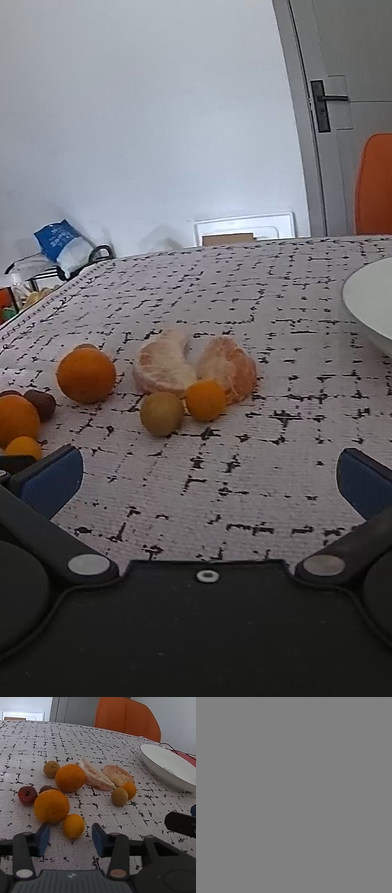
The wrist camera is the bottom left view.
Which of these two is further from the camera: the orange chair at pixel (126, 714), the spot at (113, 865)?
the orange chair at pixel (126, 714)
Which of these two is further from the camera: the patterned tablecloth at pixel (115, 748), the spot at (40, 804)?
the patterned tablecloth at pixel (115, 748)
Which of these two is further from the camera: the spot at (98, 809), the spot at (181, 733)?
the spot at (181, 733)
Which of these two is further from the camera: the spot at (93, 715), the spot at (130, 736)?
the spot at (93, 715)
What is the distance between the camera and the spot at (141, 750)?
14.2 in
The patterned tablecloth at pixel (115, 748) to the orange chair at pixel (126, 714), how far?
22.9 in
